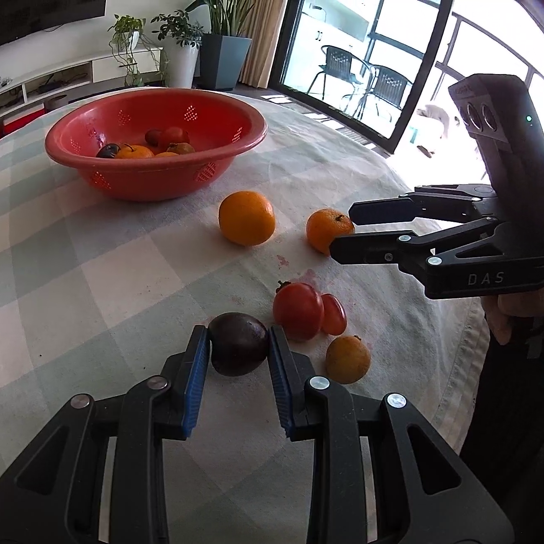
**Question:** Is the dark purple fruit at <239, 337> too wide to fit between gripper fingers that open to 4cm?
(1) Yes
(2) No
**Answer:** 2

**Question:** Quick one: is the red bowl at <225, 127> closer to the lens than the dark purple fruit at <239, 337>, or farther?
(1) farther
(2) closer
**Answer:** 1

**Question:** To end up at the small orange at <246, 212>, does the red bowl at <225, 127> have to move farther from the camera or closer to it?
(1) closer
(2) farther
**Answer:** 1

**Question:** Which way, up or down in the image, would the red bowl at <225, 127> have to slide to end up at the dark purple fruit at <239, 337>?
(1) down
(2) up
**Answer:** 1

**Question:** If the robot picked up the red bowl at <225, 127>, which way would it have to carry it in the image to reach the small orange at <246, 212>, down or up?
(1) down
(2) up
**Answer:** 1

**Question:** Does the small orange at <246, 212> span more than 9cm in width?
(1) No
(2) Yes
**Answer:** 1

